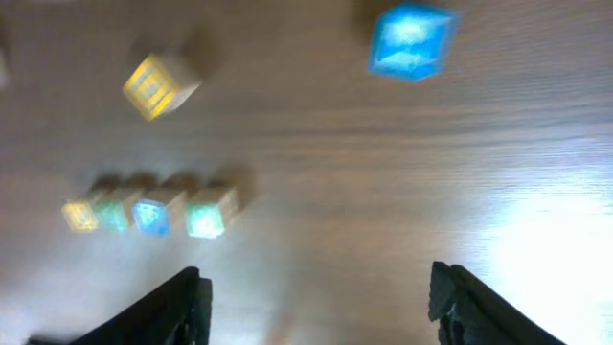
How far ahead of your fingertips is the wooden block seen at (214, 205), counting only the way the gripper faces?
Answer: 0.153 m in the pointing direction.
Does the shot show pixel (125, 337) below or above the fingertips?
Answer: In the shot, pixel (125, 337) is below the fingertips.
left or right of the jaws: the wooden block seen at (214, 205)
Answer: Left, that's it.
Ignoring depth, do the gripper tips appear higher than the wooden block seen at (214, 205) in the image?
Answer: No.
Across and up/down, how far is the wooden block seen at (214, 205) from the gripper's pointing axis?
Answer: Move 0.076 m left and 0.063 m down.
